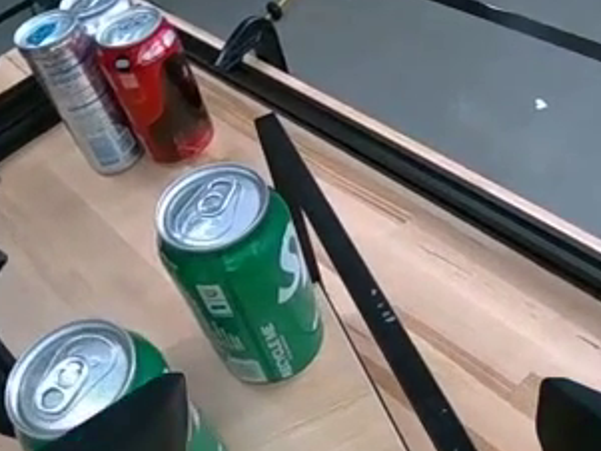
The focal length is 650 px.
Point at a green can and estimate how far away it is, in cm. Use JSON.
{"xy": [232, 258], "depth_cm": 29.1}
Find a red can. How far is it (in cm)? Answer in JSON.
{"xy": [142, 58], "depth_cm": 50.0}
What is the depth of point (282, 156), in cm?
29.1
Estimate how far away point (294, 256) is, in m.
0.318
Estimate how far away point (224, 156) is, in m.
0.580
